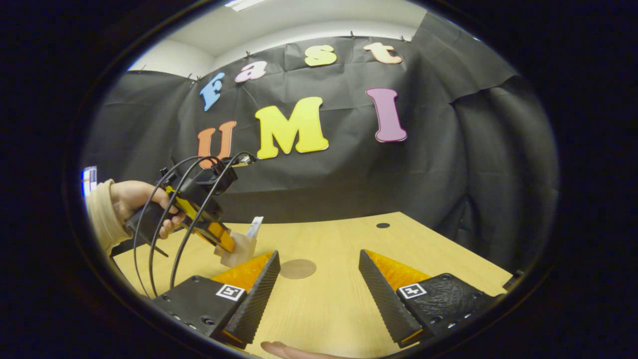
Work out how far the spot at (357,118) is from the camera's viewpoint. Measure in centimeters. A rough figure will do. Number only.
65
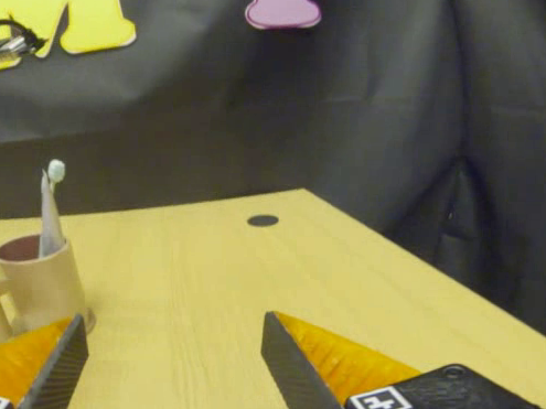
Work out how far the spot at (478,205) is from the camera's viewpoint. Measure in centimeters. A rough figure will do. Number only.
74
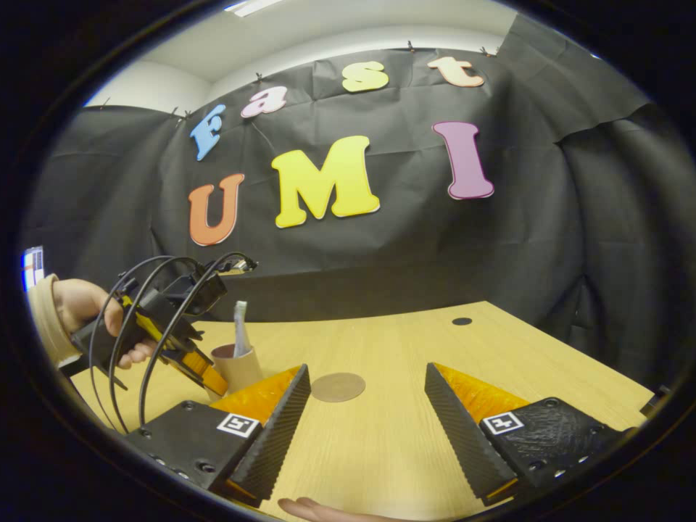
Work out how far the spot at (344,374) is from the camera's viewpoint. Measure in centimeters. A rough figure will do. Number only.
39
